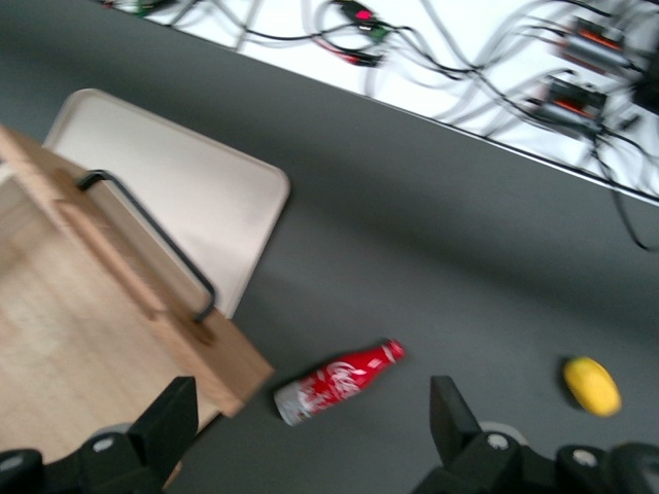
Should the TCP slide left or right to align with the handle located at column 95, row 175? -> left
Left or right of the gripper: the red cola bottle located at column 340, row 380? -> right
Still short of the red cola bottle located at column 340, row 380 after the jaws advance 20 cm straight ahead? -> Yes
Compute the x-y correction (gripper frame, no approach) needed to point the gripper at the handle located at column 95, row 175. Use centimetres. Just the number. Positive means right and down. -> [-20.5, -9.2]
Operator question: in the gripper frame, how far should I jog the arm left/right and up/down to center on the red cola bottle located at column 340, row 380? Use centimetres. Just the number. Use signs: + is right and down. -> [1.6, 17.9]
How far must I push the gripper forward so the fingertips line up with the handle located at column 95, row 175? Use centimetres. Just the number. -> 20.9
